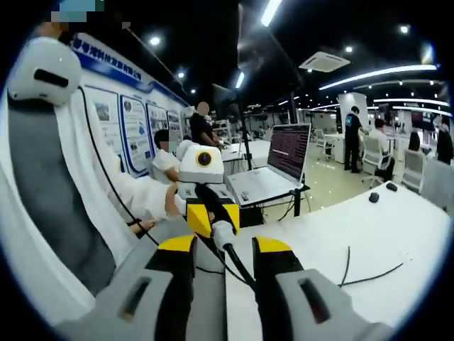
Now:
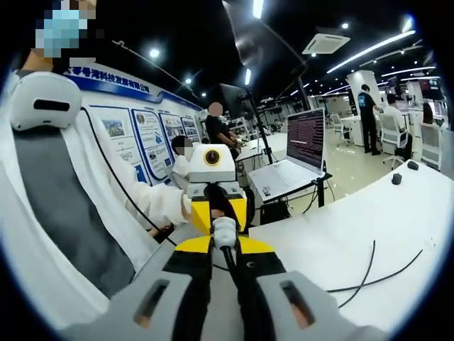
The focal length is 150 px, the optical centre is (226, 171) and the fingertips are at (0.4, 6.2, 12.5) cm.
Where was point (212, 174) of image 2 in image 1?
[202, 175]
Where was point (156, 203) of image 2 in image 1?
[139, 196]
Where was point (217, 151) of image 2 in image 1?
[209, 154]
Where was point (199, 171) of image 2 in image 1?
[190, 171]
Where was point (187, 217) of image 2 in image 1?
[171, 215]
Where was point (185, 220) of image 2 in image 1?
[166, 217]
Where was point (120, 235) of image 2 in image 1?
[103, 227]
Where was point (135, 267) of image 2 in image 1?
[116, 261]
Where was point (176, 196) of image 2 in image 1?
[161, 192]
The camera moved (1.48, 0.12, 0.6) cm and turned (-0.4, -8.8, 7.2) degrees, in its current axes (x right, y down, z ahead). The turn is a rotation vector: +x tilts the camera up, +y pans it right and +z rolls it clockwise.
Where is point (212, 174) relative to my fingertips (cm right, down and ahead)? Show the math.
Match in image 1: (202, 175)
Lens distortion: too large to triangulate
Depth ≈ 24.4 cm
Right of the camera = (x − centre x) × depth ÷ focal length = (212 − 226) × 24.4 ÷ 150 = -2.3 cm
Down from the camera = (y − centre y) × depth ÷ focal length = (174 − 171) × 24.4 ÷ 150 = 0.5 cm
Offset = (right, down, depth) − fingertips = (-2.3, 0.5, 24.4) − (0.4, 6.2, 12.5) = (-2.7, -5.7, 11.9) cm
Between the fingers? no
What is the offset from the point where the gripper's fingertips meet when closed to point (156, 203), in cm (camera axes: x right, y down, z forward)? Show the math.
Match in image 1: (139, 196)
Lens distortion: too large to triangulate
Depth ≈ 31.1 cm
Right of the camera ≈ -16.2 cm
Down from the camera ≈ 7.4 cm
Offset = (right, down, depth) − fingertips = (-16.2, 7.4, 31.1) − (0.4, 6.2, 12.5) = (-16.6, 1.2, 18.6) cm
Between the fingers? no
